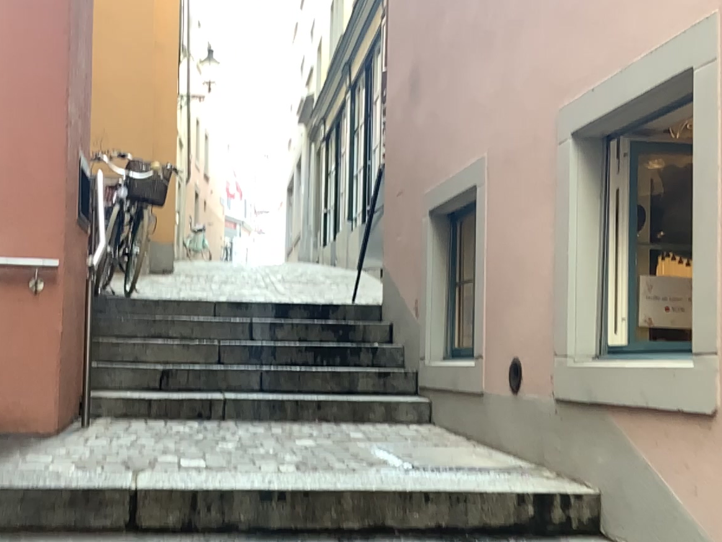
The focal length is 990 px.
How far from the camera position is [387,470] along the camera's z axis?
13.1 feet

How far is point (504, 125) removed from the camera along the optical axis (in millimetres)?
4948

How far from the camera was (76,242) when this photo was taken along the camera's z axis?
4.88 meters

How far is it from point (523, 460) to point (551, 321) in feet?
2.00

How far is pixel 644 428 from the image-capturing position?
11.4 ft

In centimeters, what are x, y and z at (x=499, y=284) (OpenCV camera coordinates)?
(68, 7, 497)

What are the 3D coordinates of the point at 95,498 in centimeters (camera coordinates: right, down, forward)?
(-94, 81, 344)

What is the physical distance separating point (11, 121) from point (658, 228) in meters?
3.01

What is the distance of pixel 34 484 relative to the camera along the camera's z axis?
11.4 ft

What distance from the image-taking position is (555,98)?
171 inches

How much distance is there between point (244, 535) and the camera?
3480 millimetres

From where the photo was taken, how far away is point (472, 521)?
370 centimetres

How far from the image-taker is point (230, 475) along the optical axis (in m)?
3.81

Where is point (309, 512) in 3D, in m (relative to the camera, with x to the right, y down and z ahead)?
(-0.19, 0.88, 3.59)

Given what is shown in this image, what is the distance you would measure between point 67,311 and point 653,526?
289 centimetres
